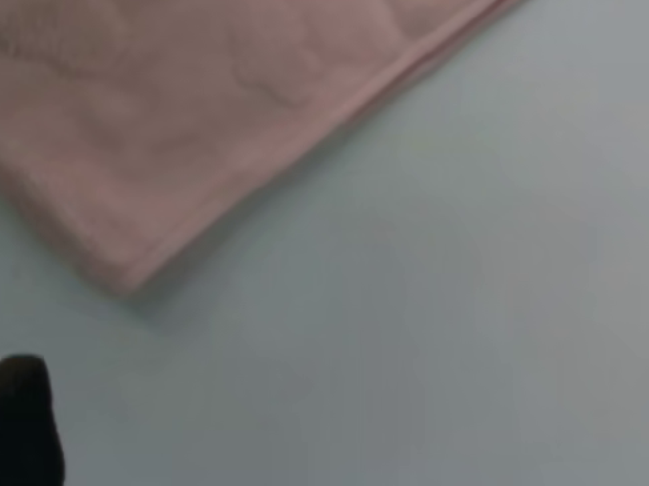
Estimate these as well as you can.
(1) The pink towel at (224, 47): how far in front of the fingers, along the direction the hand points in cm? Answer in a sentence.
Solution: Looking down the gripper's axis, the fingertips are behind the pink towel at (224, 47) by 13.3 cm.
(2) How far above or below the gripper's pointing line is the pink towel at (224, 47) in the wrist camera image in cm? Answer in a sentence.
Solution: Seen from the wrist camera, the pink towel at (224, 47) sits off the gripper axis vertically, at 1.6 cm up.
(3) Is the pink towel at (224, 47) positioned to the left or right of the gripper in this frame? Answer in a sentence.
Solution: For alignment with the pink towel at (224, 47), the direction of travel is left.
